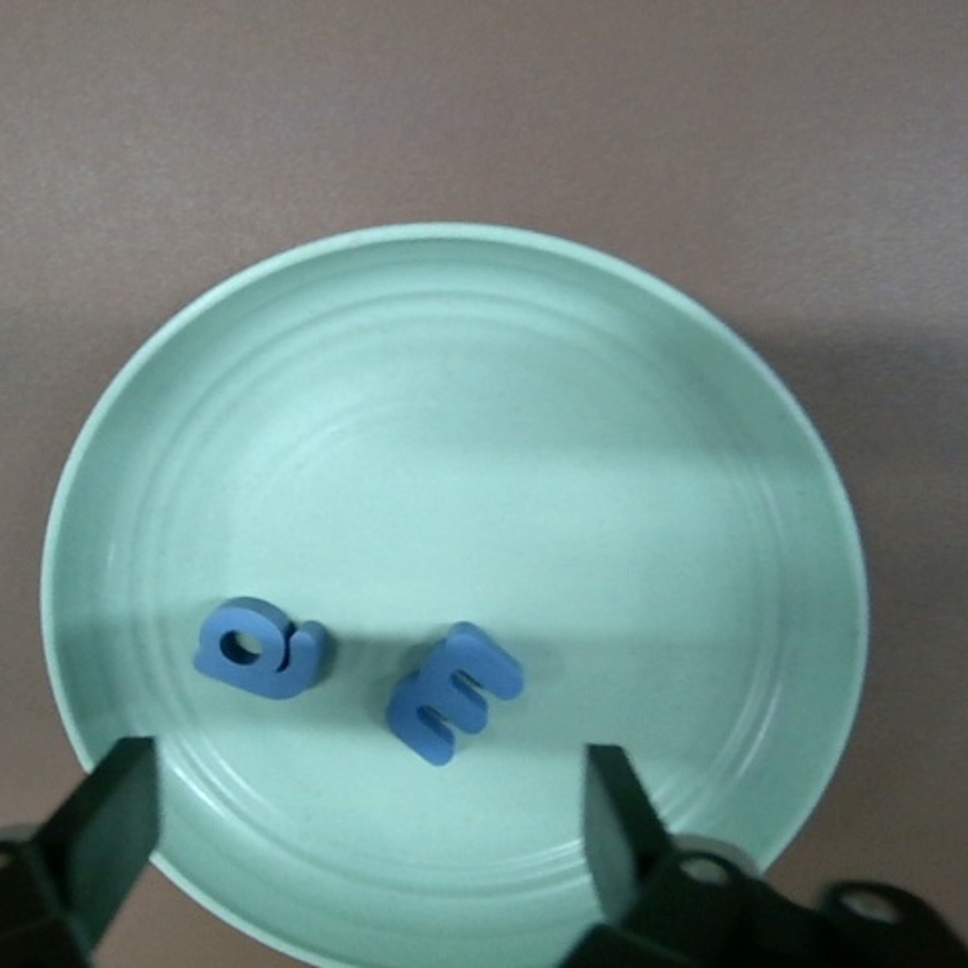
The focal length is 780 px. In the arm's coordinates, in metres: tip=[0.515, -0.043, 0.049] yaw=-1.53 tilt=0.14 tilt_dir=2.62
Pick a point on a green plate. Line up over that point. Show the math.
Green plate: at (404, 432)
Where the gripper would land: (396, 689)
Error right in the picture ≈ 0.004 m
Error up in the picture ≈ 0.068 m
Picture right, in the arm's axes = (cos(yaw), sin(yaw)) = (cos(-1.53), sin(-1.53)) = (0.041, -0.999)
Picture up, in the arm's axes = (-sin(yaw), cos(yaw)) = (0.999, 0.041)
Move = error right · picture right + error up · picture up = 0.004 · (0.041, -0.999) + 0.068 · (0.999, 0.041) = (0.068, -0.001) m
New position = tip + move = (0.515, -0.043) + (0.068, -0.001) = (0.583, -0.044) m
Distance to move = √(0.068² + (-0.001)²) = 0.068 m
Lined up already (within 0.02 m)? 0.068 ≥ 0.02, so no
